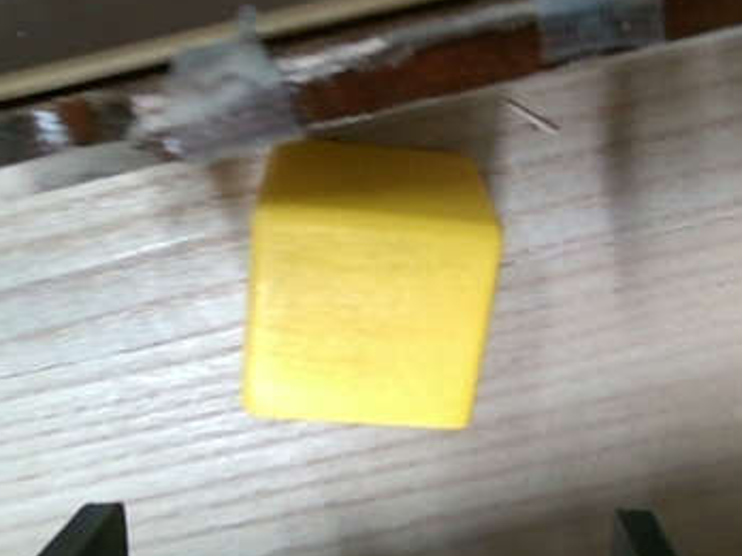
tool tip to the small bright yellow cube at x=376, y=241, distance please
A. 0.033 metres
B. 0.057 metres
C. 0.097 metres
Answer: B
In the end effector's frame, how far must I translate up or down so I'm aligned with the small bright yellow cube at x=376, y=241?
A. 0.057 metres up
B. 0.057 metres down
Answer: A
